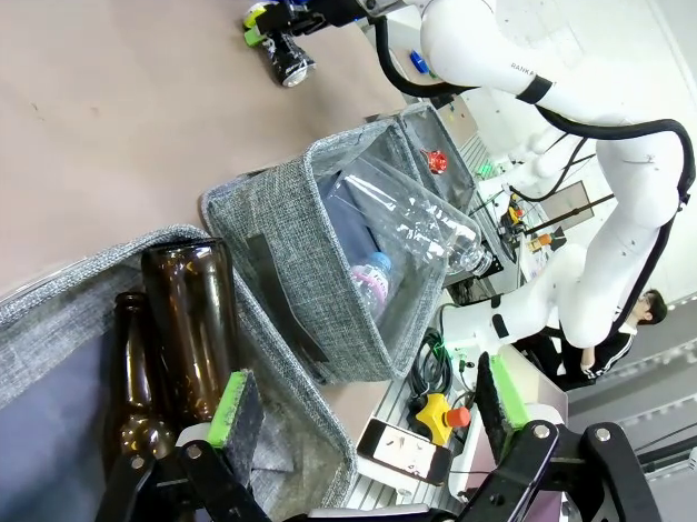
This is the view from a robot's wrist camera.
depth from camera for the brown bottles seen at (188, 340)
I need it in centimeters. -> It's 21.7 centimeters away.
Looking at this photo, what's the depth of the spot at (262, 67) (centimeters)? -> About 51.5 centimeters from the camera.
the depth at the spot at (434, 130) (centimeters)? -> The camera is 86.2 centimeters from the spot at (434, 130).
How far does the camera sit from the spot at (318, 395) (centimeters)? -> Roughly 28.2 centimeters.
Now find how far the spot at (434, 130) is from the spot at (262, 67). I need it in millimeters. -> That's roughly 467 millimeters.
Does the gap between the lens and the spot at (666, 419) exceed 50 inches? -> Yes.
